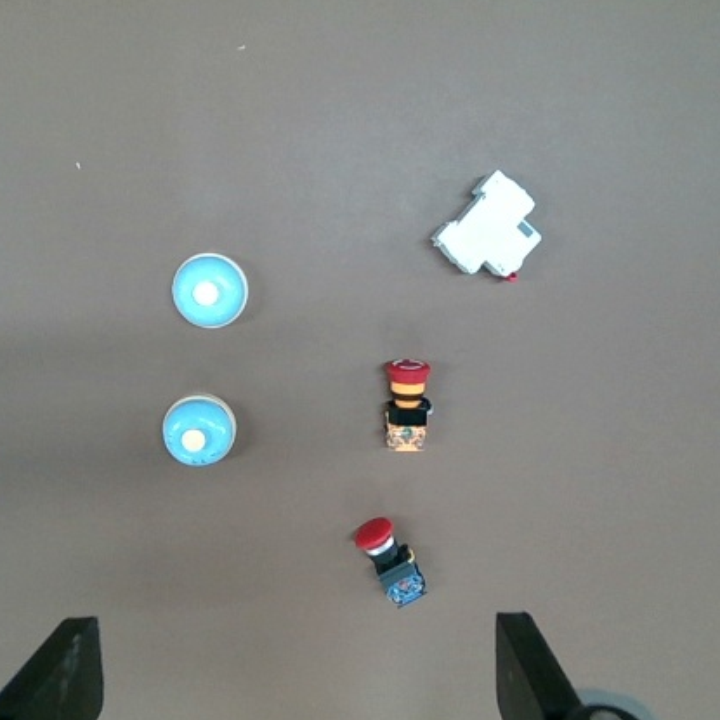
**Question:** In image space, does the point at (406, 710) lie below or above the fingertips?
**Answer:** The point at (406, 710) appears below the fingertips in the camera image.

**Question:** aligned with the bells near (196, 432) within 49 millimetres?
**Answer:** no

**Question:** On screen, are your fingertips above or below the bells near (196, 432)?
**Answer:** The fingertips appear below the bells near (196, 432) in the image.

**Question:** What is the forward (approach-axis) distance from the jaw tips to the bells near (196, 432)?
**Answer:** 0.407 metres in the pointing direction.

